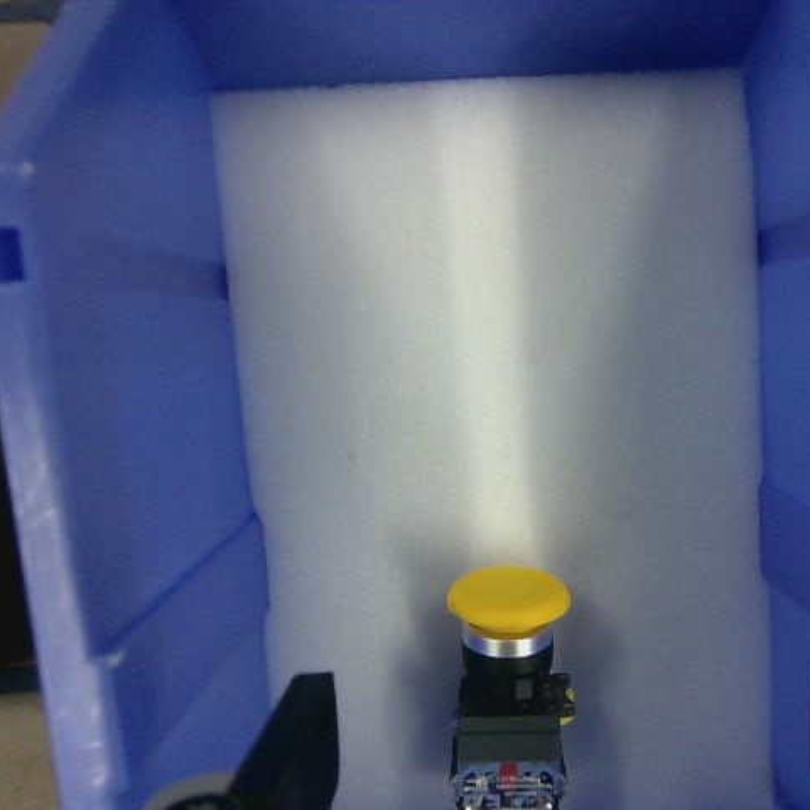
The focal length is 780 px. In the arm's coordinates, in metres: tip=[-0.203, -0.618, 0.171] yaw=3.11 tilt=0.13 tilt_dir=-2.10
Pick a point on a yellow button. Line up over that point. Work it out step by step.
Yellow button: at (512, 603)
Where the gripper would land: (535, 589)
Gap right in the picture ≈ -0.008 m
Gap up in the picture ≈ -0.003 m
Picture right, in the arm's axes = (cos(yaw), sin(yaw)) = (cos(3.11), sin(3.11)) = (-1.000, 0.032)
Picture up, in the arm's axes = (-sin(yaw), cos(yaw)) = (-0.032, -1.000)
Move = gap right × picture right + gap up × picture up = -0.008 × (-1.000, 0.032) + (-0.003) × (-0.032, -1.000) = (0.008, 0.003) m
Target = tip + move = (-0.203, -0.618) + (0.008, 0.003) = (-0.195, -0.615) m
Distance to move = √(0.008² + 0.003²) = 0.009 m
Lined up before moving (within 0.02 m)? 0.009 < 0.02, so yes
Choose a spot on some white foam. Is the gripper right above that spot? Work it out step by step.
White foam: at (493, 279)
Where the gripper would land: (535, 589)
Gap right in the picture ≈ -0.010 m
Gap up in the picture ≈ 0.100 m
Picture right, in the arm's axes = (cos(yaw), sin(yaw)) = (cos(3.11), sin(3.11)) = (-1.000, 0.032)
Picture up, in the arm's axes = (-sin(yaw), cos(yaw)) = (-0.032, -1.000)
Move = gap right × picture right + gap up × picture up = -0.010 × (-1.000, 0.032) + 0.100 × (-0.032, -1.000) = (0.007, -0.100) m
Target = tip + move = (-0.203, -0.618) + (0.007, -0.100) = (-0.196, -0.718) m
Distance to move = √(0.007² + (-0.100)²) = 0.100 m
Lined up (within 0.02 m)? 0.100 ≥ 0.02, so no
